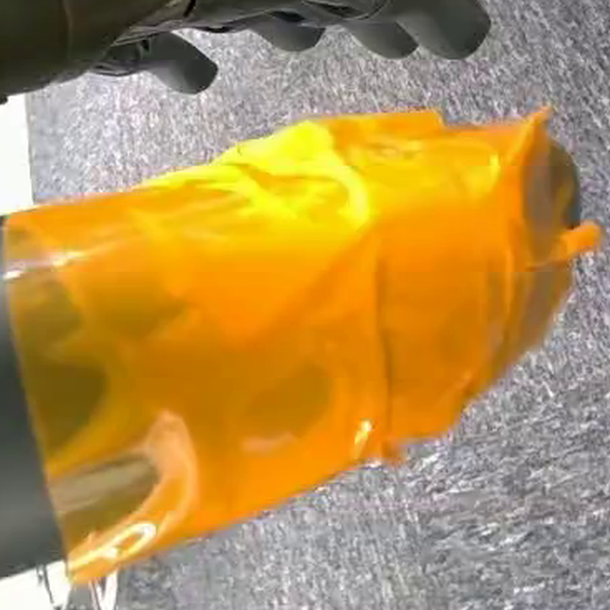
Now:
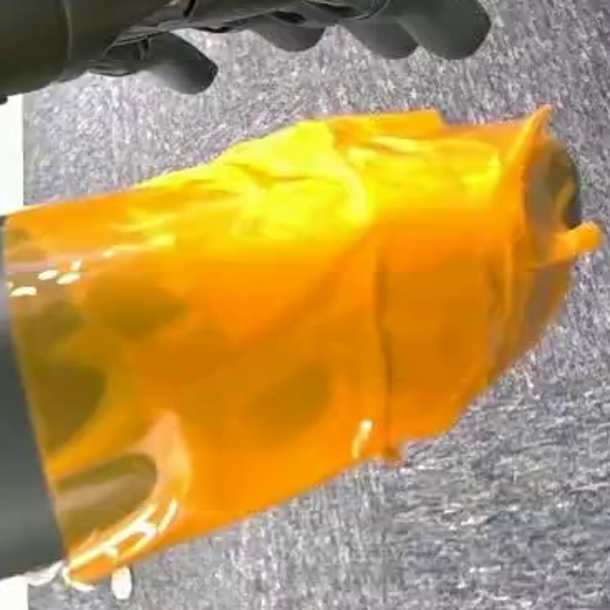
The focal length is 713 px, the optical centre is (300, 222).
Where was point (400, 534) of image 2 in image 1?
[440, 562]
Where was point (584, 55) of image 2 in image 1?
[562, 64]
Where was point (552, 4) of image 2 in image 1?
[526, 19]
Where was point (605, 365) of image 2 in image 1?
out of view
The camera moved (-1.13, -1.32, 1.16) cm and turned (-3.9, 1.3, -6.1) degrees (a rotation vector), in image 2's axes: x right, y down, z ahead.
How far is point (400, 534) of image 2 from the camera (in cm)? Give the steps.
Same point in image 1: (440, 562)
Lens distortion: small
Without the rotation = (440, 562) rotated by (3.9, -1.3, 6.1) degrees = (386, 515)
Disparity in y = 515 − 534 = -19 px
Pixels from centre = 515 − 222 = 293 px
Depth = (focal length × move down − pixels from centre × move ahead) / disparity = (713 × (-1.32) − 293 × 1.16) / (-19) = (-941.16 − 339.88) / (-19) = -1281.04 / (-19) = 67.4 cm
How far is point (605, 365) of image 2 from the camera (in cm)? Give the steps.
Same point in image 1: out of view, so can't triangulate
Estimated depth ≈ 56.2 cm
